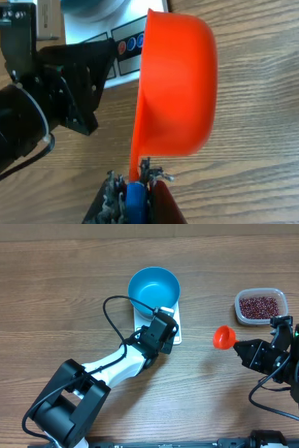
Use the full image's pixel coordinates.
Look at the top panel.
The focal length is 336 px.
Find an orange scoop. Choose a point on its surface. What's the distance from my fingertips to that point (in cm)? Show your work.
Where the fingertips would meet: pixel (144, 197), depth ≈ 9.5 cm
Orange scoop: pixel (178, 86), depth ≈ 11.2 cm
Forward = object depth - fingertip depth = 11.2 - 9.5 = 1.7 cm
Right of the fingertips ≈ 1.2 cm
Down from the fingertips ≈ -3.1 cm
Straight-line distance = √(forward² + right² + down²) = √(1.7² + 1.2² + (-3.1)²) = 3.7 cm
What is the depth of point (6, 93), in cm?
27.2
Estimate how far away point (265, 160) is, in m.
0.30
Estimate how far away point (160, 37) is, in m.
0.12
